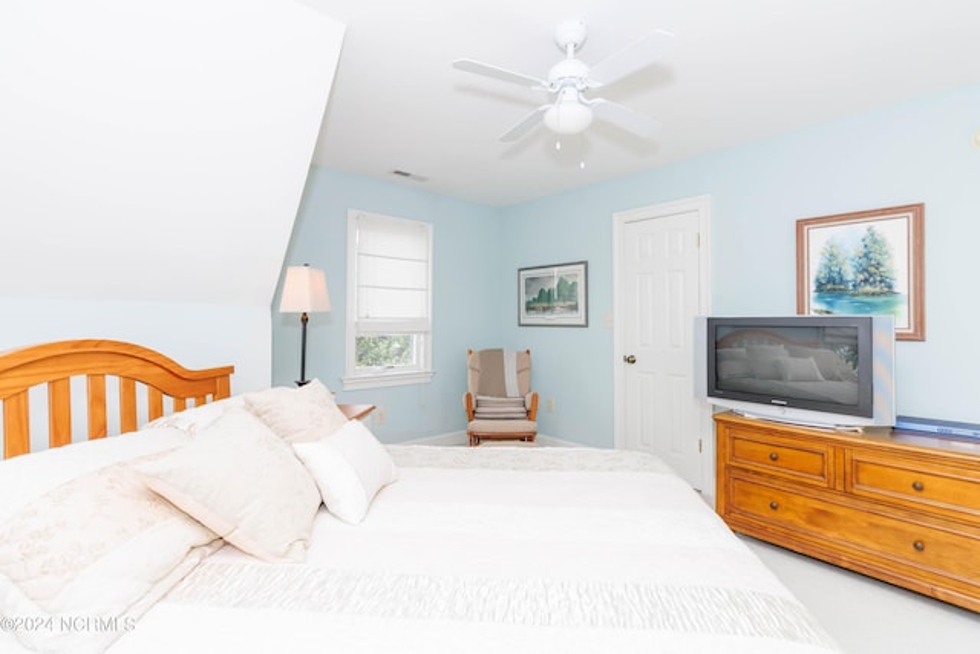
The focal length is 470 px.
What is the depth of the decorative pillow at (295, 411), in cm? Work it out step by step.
Edges: (250, 411), (332, 394)
Actual span ~ 32.0 cm
Apparent span = sqrt((332 - 250)**2 + (411 - 394)**2) = 84 px
Distance = focal length * actual span / apparent span = 470 * 32.0 / 84 = 179.0 cm
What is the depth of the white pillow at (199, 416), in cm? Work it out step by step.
Edges: (141, 430), (243, 397)
Actual span ~ 37.8 cm
Apparent span = sqrt((243 - 141)**2 + (430 - 397)**2) = 107 px
Distance = focal length * actual span / apparent span = 470 * 37.8 / 107 = 166.0 cm
